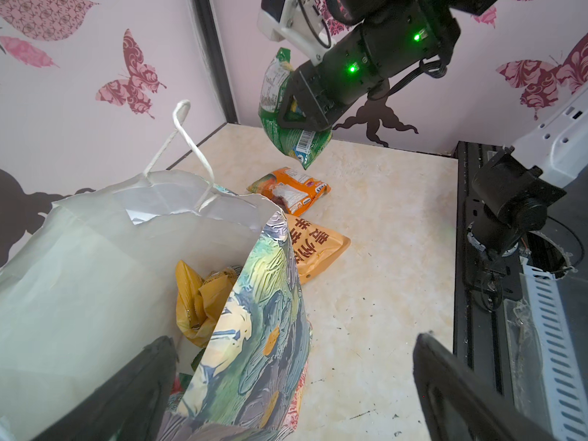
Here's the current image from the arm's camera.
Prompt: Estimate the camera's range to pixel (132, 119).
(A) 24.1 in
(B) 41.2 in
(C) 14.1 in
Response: A

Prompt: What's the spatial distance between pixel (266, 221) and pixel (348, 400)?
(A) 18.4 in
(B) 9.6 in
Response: B

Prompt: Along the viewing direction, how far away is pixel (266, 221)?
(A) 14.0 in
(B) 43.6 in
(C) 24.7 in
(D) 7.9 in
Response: D

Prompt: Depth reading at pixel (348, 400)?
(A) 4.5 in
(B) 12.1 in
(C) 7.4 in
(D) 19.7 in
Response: B

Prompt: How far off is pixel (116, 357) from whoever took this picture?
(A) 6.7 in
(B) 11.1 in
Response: B

